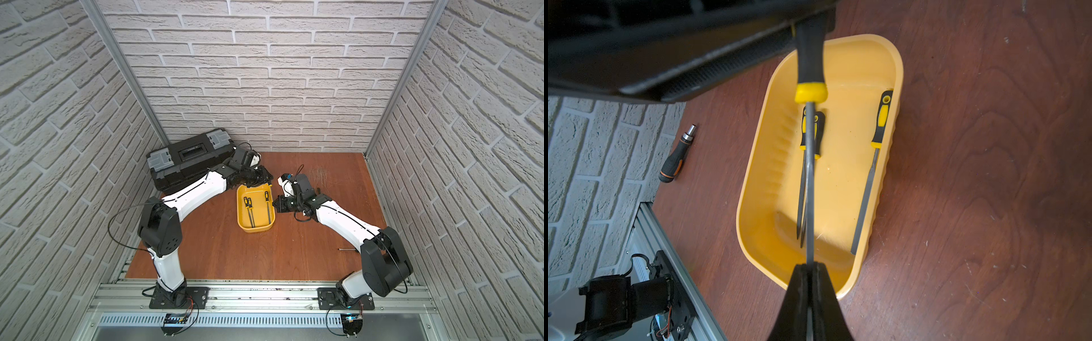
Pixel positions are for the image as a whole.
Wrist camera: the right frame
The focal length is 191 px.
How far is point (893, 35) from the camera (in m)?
0.232
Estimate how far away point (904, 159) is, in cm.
20.5
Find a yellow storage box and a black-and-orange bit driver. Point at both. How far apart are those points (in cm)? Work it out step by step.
Yellow storage box: at (897, 68), depth ≈ 16.1 cm
Black-and-orange bit driver: at (674, 156), depth ≈ 47.0 cm
Gap in the image plane ≈ 41.1 cm
Depth gap = 47.0 - 16.1 = 30.9 cm
Distance = sqrt(gap in the image plane^2 + depth gap^2) = sqrt(41.1^2 + 30.9^2) = 51.4 cm
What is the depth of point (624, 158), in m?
0.525
